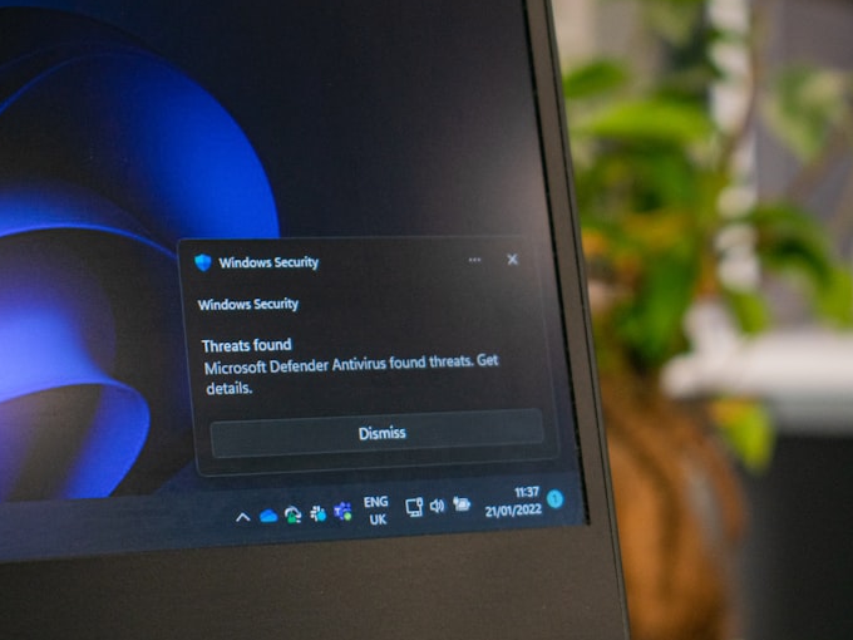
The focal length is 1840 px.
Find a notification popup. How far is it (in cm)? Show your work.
Location: (364, 354)
Opposite edges: (187, 350), (548, 358)
Span in the image = sqrt((548 - 187)**2 + (358 - 350)**2) = 361 px
Real span ~ 6.0 cm
Depth = focal length * real span / span in the image = 1840 * 6.0 / 361 = 30.6 cm
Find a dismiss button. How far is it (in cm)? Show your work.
Location: (375, 433)
Opposite edges: (210, 438), (543, 426)
Span in the image = sqrt((543 - 210)**2 + (438 - 426)**2) = 333 px
Real span ~ 5.5 cm
Depth = focal length * real span / span in the image = 1840 * 5.5 / 333 = 30.4 cm
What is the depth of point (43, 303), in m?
0.288
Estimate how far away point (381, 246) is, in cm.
30.8
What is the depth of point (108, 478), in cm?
28.5
